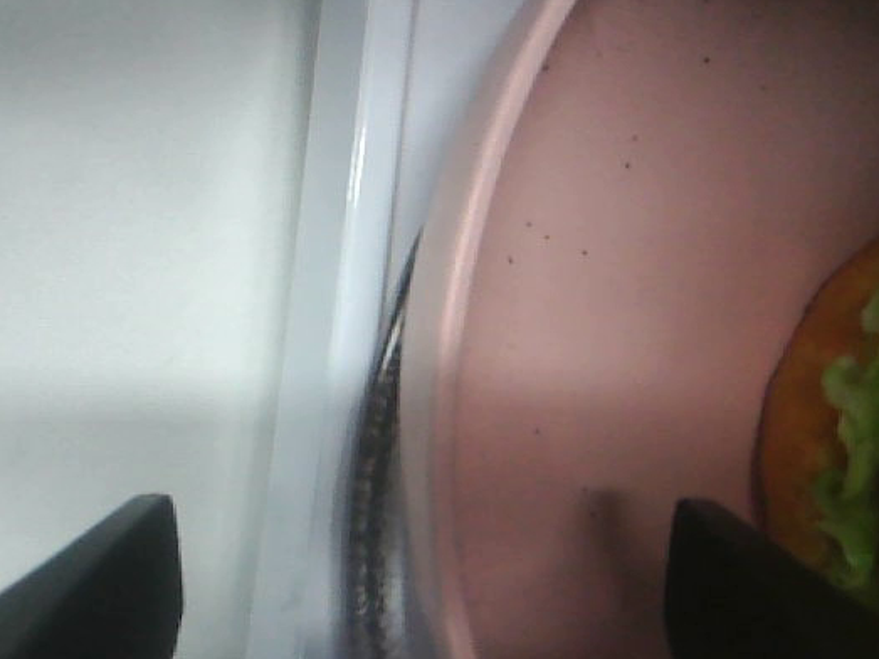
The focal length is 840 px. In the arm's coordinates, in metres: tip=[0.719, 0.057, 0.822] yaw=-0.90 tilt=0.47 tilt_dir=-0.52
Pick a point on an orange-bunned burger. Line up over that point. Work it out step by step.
Orange-bunned burger: pixel (856, 412)
Going straight down, the gripper lands at: (430, 558)
Gap right in the picture ≈ 0.088 m
Gap up in the picture ≈ 0.012 m
Picture right, in the arm's axes = (cos(yaw), sin(yaw)) = (cos(-0.90), sin(-0.90)) = (0.622, -0.783)
Picture up, in the arm's axes = (-sin(yaw), cos(yaw)) = (0.783, 0.622)
Move = gap right × picture right + gap up × picture up = 0.088 × (0.622, -0.783) + 0.012 × (0.783, 0.622) = (0.064, -0.061) m
Target = tip + move = (0.719, 0.057) + (0.064, -0.061) = (0.783, -0.004) m
Length of the move = √(0.064² + (-0.061)²) = 0.088 m
Already lined up (within 0.02 m)? 0.088 ≥ 0.02, so no
